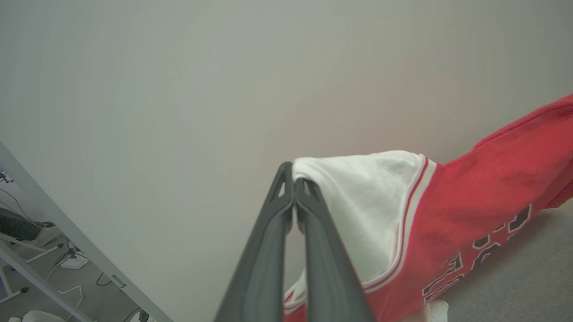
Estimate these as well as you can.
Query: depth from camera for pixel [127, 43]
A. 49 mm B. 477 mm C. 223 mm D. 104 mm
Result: C. 223 mm
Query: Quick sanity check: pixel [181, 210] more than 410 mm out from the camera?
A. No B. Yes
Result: A. No
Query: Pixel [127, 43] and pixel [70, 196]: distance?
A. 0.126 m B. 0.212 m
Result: B. 0.212 m
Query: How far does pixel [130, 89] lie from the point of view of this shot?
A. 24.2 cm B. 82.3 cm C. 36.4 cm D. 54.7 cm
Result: A. 24.2 cm
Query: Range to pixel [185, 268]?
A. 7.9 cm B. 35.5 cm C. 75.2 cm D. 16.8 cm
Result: B. 35.5 cm
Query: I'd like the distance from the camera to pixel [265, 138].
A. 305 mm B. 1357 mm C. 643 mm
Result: A. 305 mm
